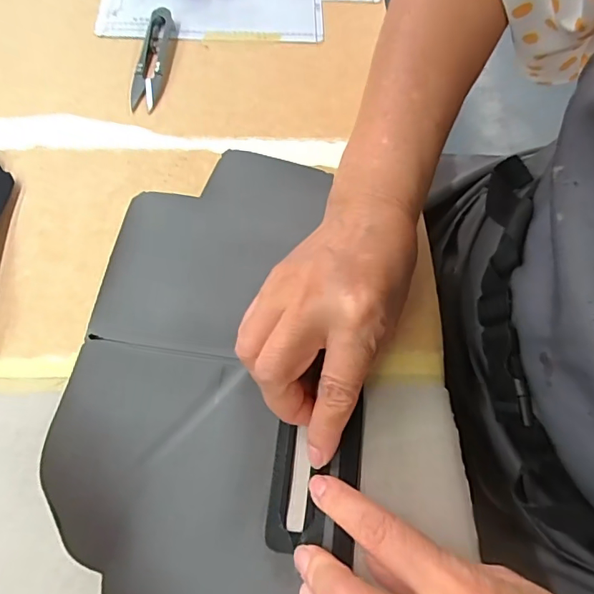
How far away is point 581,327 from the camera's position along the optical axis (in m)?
0.240

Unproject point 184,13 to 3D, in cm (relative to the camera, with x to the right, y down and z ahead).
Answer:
(-9.5, -24.0, 38.6)

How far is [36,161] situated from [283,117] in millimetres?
181

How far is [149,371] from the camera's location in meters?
0.277

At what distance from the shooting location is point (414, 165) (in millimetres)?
274

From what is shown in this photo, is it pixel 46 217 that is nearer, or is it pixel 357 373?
pixel 357 373

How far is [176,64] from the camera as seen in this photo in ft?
1.204

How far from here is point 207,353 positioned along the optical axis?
28.3cm

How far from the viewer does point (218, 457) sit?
0.263 metres

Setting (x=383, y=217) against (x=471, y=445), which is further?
(x=471, y=445)

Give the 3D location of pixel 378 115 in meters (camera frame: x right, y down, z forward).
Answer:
(0.049, -0.110, 0.283)

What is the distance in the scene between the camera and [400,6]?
29.7cm

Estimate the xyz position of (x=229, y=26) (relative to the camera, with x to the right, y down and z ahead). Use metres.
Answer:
(-0.057, -0.228, 0.386)

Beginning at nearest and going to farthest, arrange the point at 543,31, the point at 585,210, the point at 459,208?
the point at 585,210 < the point at 543,31 < the point at 459,208

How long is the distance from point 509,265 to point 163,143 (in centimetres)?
24.9

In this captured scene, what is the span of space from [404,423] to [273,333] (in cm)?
10.0

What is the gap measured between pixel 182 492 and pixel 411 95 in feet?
0.843

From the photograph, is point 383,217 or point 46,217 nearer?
point 383,217

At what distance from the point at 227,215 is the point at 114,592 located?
21.7 centimetres

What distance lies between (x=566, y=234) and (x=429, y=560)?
0.531 feet

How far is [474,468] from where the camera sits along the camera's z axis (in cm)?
36.9

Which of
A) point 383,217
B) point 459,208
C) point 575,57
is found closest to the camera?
point 383,217

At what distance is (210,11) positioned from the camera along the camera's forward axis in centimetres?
38.9
